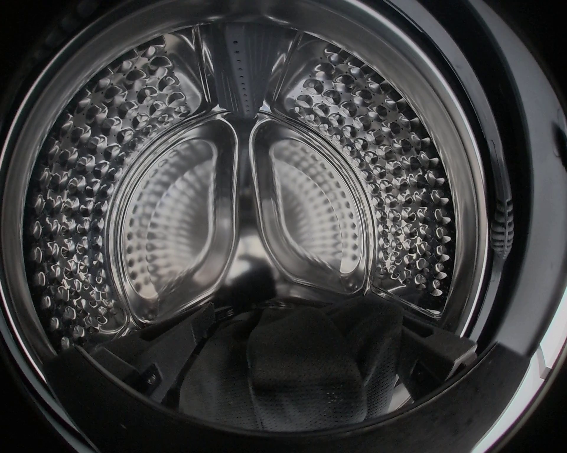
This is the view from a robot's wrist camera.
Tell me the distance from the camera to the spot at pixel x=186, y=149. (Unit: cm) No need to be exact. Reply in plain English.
Measured from the camera, the spot at pixel x=186, y=149 is 18 centimetres away.

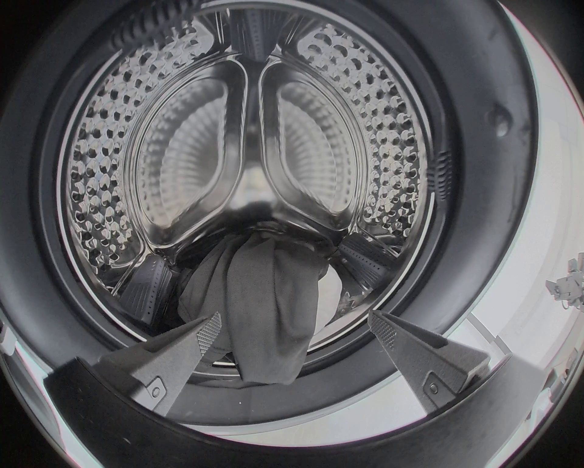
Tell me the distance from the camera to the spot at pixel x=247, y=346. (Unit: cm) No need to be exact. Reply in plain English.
Measured from the camera, the spot at pixel x=247, y=346 is 13 centimetres away.

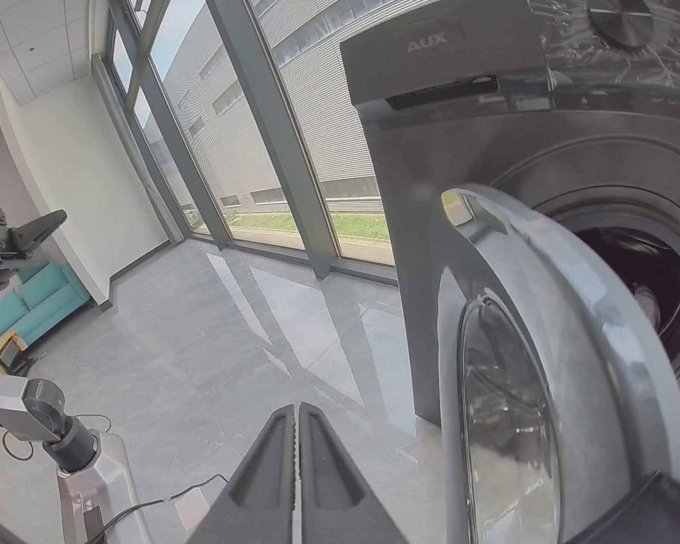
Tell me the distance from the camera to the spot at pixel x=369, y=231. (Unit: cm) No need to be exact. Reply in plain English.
Measured from the camera, the spot at pixel x=369, y=231 is 126 centimetres away.

